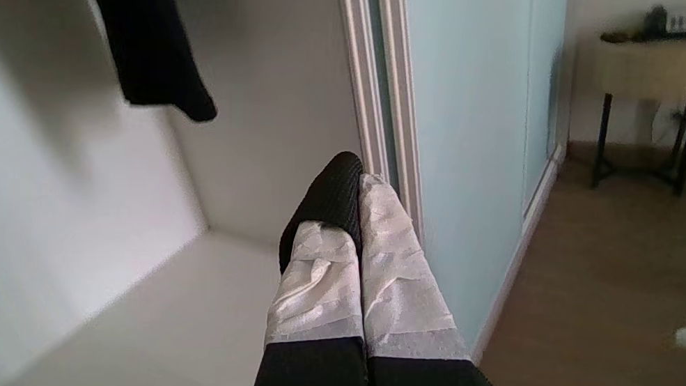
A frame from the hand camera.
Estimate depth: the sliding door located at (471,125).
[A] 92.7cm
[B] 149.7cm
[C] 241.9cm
A
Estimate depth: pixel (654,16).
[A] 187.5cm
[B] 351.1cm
A
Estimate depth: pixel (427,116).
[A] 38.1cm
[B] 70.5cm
B
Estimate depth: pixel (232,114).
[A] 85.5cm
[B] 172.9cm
A
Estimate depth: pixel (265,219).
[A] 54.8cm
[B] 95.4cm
B
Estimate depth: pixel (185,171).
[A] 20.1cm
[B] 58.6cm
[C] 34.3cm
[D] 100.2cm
D
